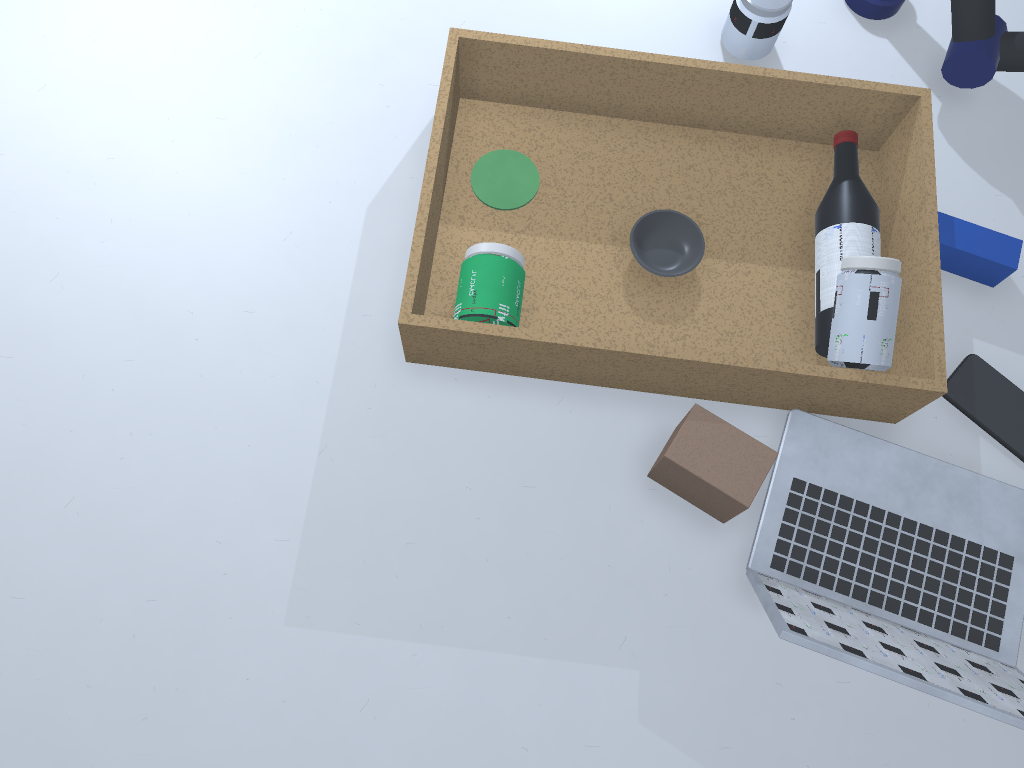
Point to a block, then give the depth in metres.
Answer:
(976, 251), 1.063 metres

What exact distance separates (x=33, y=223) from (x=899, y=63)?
3.906 feet

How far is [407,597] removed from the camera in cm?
94.7

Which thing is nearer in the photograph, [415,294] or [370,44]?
[415,294]

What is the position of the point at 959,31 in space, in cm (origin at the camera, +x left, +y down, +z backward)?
(-59.1, -46.6, -112.9)

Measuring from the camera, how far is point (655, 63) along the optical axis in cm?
105.5

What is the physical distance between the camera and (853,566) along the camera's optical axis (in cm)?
96.7

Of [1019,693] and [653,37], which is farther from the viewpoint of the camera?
[653,37]

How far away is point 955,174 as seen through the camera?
45.72 inches

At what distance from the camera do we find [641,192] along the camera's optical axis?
1.126m

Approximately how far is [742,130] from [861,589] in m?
0.612

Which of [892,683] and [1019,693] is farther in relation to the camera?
[892,683]

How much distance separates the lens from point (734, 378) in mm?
961

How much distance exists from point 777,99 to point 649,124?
0.551 feet

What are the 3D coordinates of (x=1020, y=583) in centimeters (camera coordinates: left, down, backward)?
(-57.7, 22.7, -97.1)

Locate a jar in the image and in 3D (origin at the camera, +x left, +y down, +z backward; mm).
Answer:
(491, 285), at (24, -114, -986)

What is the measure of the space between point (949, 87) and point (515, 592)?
932 millimetres

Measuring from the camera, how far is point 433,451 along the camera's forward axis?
100.2cm

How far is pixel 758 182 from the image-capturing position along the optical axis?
3.738 feet
